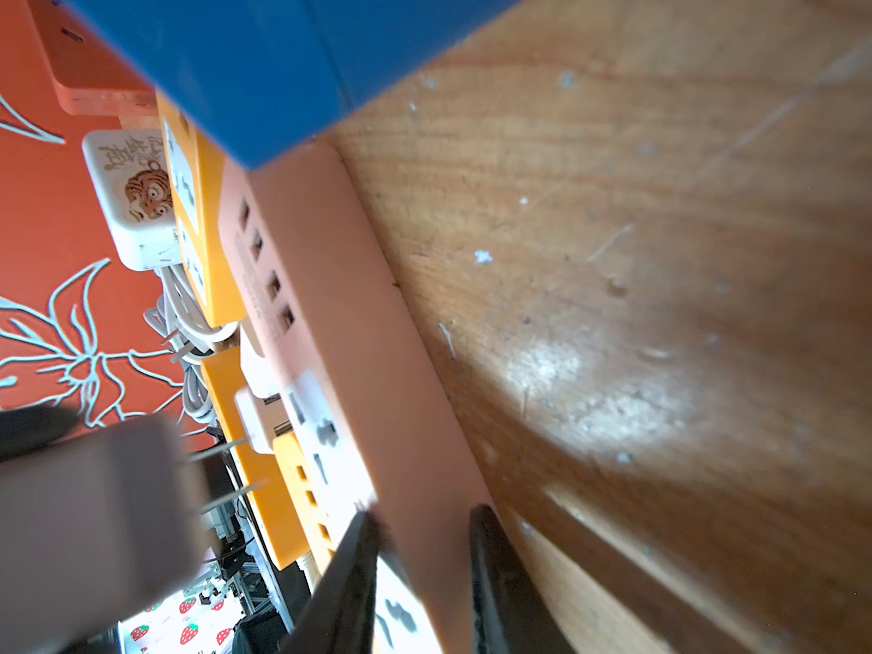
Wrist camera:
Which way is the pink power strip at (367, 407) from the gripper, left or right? left
